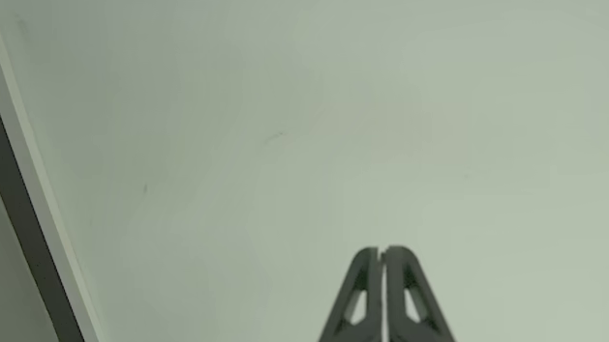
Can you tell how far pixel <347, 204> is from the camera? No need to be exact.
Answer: 619 millimetres
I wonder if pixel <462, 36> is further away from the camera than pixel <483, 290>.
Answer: No
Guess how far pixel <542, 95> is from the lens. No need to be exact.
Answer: 527 millimetres
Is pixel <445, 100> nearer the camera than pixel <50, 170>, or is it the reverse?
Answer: Pixel <445, 100>
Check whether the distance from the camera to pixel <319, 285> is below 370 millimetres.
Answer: No
